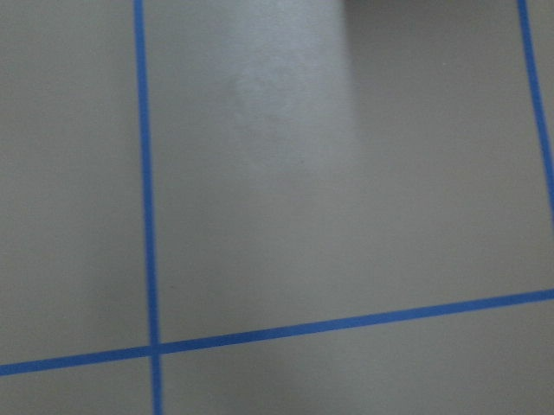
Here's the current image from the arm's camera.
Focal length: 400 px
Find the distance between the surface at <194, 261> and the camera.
Approximately 15.4 inches.
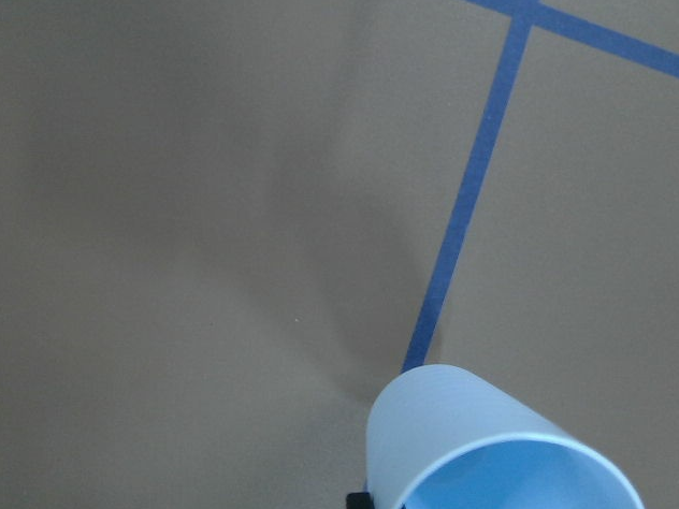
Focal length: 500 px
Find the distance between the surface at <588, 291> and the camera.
Approximately 9.9 inches.
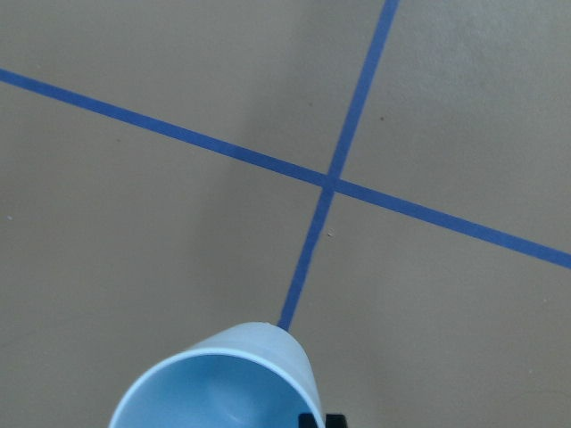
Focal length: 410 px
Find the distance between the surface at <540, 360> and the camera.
Approximately 11.8 inches.
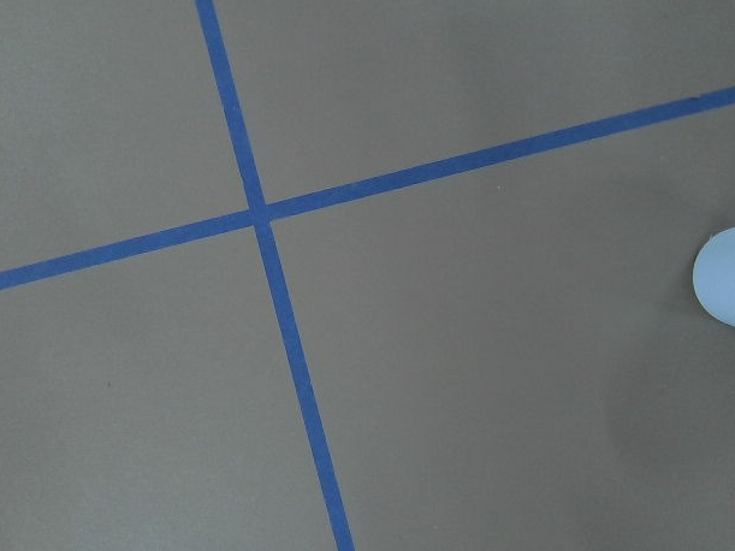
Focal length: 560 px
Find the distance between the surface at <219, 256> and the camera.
Approximately 13.0 inches.
